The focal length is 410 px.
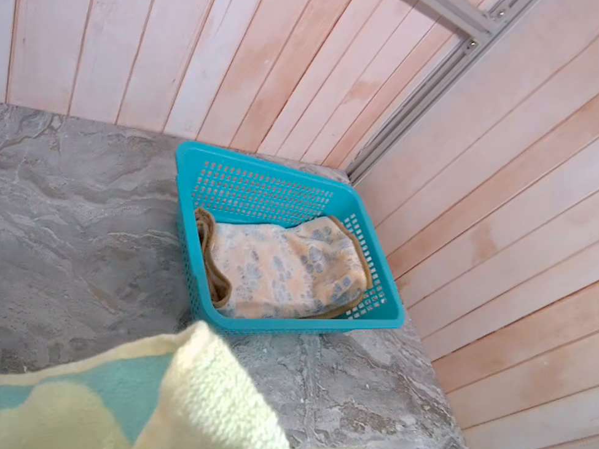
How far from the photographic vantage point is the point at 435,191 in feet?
2.93

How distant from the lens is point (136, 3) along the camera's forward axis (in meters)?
0.55

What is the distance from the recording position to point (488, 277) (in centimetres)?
80.7

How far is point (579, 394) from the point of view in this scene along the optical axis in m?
0.69

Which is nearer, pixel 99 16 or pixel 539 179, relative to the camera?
pixel 99 16

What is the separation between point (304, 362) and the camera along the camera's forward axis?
616mm

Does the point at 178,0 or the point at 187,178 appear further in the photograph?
the point at 178,0

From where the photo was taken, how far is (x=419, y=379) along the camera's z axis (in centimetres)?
74.9

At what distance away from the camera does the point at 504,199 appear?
79.6cm

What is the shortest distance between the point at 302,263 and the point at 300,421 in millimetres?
239

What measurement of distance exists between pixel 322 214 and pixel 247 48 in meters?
0.28

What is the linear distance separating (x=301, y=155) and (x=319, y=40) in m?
0.25

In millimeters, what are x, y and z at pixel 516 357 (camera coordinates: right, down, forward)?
(401, 234, 760)

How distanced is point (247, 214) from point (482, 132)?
481 millimetres

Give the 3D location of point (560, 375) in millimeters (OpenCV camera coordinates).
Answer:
(450, 247, 708)

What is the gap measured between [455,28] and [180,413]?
34.35 inches

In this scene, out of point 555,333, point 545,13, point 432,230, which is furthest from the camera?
point 432,230

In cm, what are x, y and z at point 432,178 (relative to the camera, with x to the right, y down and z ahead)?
(27.9, -8.4, 90.1)

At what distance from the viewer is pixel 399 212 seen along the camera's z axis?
955 millimetres

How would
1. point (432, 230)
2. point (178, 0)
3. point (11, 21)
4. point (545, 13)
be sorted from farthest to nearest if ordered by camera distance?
1. point (432, 230)
2. point (545, 13)
3. point (178, 0)
4. point (11, 21)

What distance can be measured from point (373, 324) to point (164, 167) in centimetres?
39.9

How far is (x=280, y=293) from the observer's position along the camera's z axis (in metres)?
0.63

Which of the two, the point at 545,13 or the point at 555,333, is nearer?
the point at 555,333
